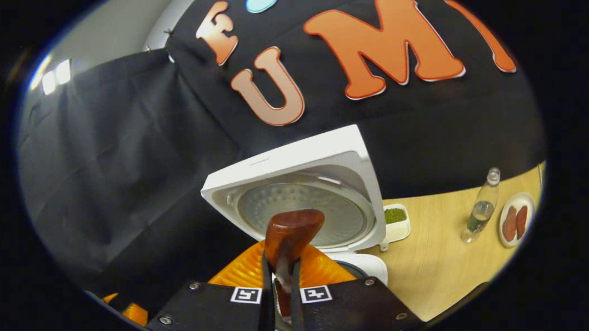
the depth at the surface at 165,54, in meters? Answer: About 0.433 meters
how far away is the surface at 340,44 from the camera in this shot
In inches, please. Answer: About 13.1 inches
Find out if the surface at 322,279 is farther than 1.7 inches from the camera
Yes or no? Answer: Yes
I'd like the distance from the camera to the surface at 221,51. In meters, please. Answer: About 0.456 meters
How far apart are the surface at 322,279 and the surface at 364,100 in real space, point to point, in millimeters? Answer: About 470 millimeters
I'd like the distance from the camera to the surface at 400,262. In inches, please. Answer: About 12.1 inches
